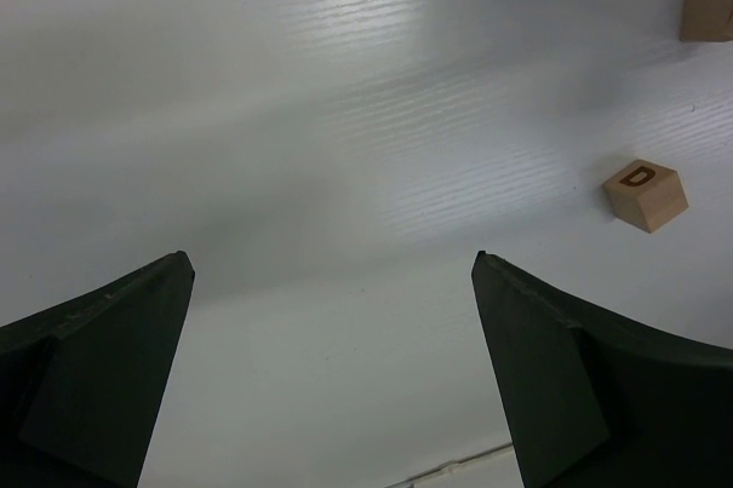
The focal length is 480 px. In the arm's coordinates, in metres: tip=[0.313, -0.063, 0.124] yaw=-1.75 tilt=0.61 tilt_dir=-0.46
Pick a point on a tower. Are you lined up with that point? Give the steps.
Tower: pixel (708, 12)
Where the gripper would land if it went straight down: (296, 179)
Error right in the image ≈ 0.230 m
Error up in the image ≈ 0.086 m
Image right, in the arm's axes = (cos(yaw), sin(yaw)) = (cos(-1.75), sin(-1.75)) = (-0.178, -0.984)
Image up, in the arm's axes = (-sin(yaw), cos(yaw)) = (0.984, -0.178)
Move = error right × image right + error up × image up = 0.230 × (-0.178, -0.984) + 0.086 × (0.984, -0.178) = (0.044, -0.242) m
Target = tip + move = (0.313, -0.063) + (0.044, -0.242) = (0.357, -0.305) m
Distance to move = √(0.044² + (-0.242)²) = 0.246 m
Lined up (within 0.02 m)? 0.246 ≥ 0.02, so no
